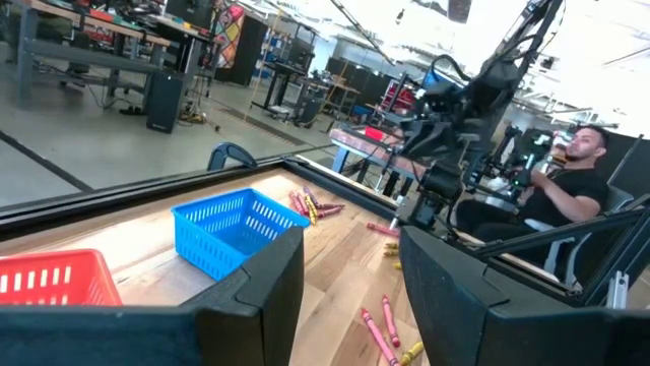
(1) Give me the range from the camera to the spot at pixel (338,76).
Solution: about 4.93 m
(2) What is the depth value of the spot at pixel (369,67)?
Solution: about 4.79 m
(3) camera to the spot at pixel (340,55) distance pls
Solution: about 4.85 m
(4) camera to the spot at pixel (237,77) distance pls
Solution: about 5.37 m
(5) what depth is the spot at pixel (452,175) at
Solution: about 0.70 m
(6) Is the spot at pixel (90,275) farther from the camera than the spot at pixel (423,46), or is it the other way around?
Solution: the spot at pixel (423,46)
(7) Estimate the distance that separates the spot at pixel (338,76) and the spot at pixel (340,55).
Solution: about 0.30 m
